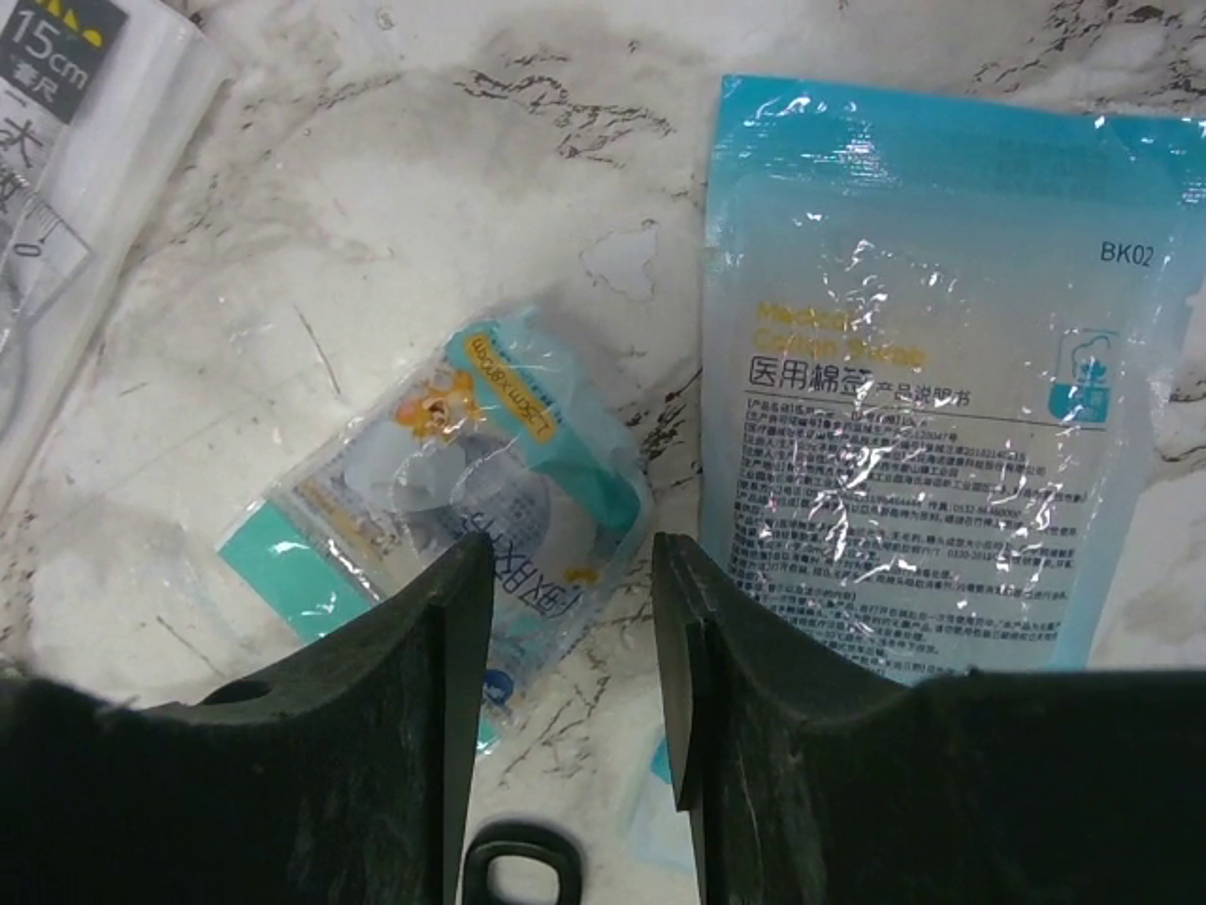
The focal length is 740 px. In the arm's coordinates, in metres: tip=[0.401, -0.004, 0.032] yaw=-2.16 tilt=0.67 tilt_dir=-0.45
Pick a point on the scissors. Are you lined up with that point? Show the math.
Scissors: at (509, 838)
Spot straight below the gripper: (572, 546)
Error right in the image: about -0.020 m
Error up in the image: about -0.083 m
Image right, in the arm's axes = (cos(yaw), sin(yaw)) = (cos(-2.16), sin(-2.16)) = (-0.556, -0.831)
Image up, in the arm's axes = (-sin(yaw), cos(yaw)) = (0.831, -0.556)
Move = error right * image right + error up * image up = -0.020 * (-0.556, -0.831) + (-0.083) * (0.831, -0.556) = (-0.058, 0.063) m
Goal = tip + move = (0.401, -0.004) + (-0.058, 0.063) = (0.343, 0.059) m
Distance to move = sqrt((-0.058)^2 + 0.063^2) = 0.086 m
Lined up (within 0.02 m)? 0.086 >= 0.02, so no
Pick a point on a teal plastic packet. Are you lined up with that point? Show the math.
Teal plastic packet: at (500, 444)
Spot straight below the gripper: (572, 546)
Error right in the image: about -0.014 m
Error up in the image: about 0.021 m
Image right, in the arm's axes = (cos(yaw), sin(yaw)) = (cos(-2.16), sin(-2.16)) = (-0.556, -0.831)
Image up, in the arm's axes = (-sin(yaw), cos(yaw)) = (0.831, -0.556)
Move = error right * image right + error up * image up = -0.014 * (-0.556, -0.831) + 0.021 * (0.831, -0.556) = (0.025, 0.000) m
Goal = tip + move = (0.401, -0.004) + (0.025, 0.000) = (0.426, -0.004) m
Distance to move = sqrt(0.025^2 + 0.000^2) = 0.025 m
Lined up (within 0.02 m)? 0.025 >= 0.02, so no
